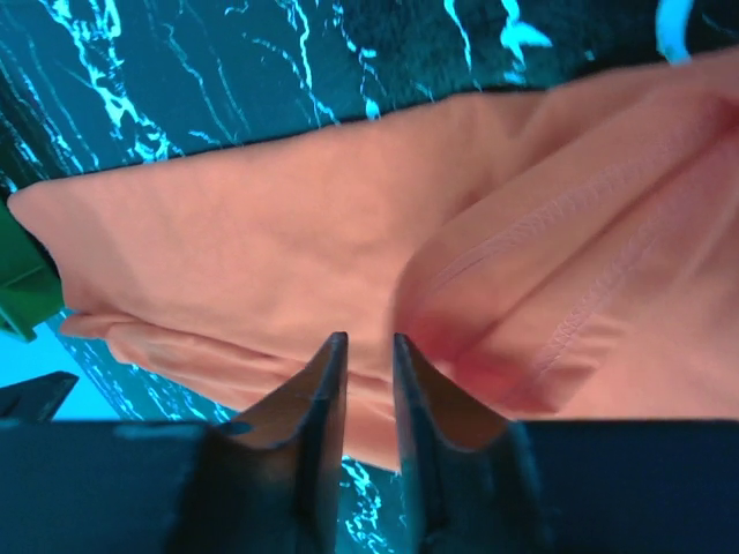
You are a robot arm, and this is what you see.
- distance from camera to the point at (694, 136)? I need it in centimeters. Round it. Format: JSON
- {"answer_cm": 10}
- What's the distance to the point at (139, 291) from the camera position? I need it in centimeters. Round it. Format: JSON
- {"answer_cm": 37}
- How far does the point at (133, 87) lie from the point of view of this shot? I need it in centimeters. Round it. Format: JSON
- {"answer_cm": 23}
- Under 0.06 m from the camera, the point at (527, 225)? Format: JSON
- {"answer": false}
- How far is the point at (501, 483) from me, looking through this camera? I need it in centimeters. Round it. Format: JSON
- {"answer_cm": 3}
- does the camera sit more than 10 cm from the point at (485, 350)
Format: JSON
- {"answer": true}
